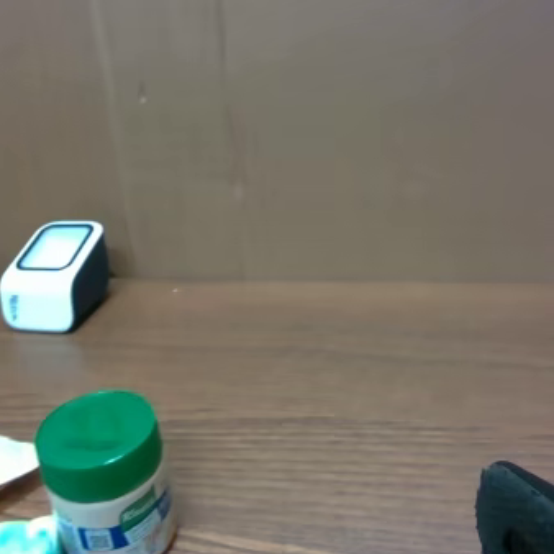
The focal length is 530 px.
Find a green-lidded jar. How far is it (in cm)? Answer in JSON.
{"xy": [107, 482], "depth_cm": 26.3}
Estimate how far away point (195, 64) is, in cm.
56.5
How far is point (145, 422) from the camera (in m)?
0.285
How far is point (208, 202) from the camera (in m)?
0.629
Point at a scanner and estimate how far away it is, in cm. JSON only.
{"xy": [53, 277], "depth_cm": 55.8}
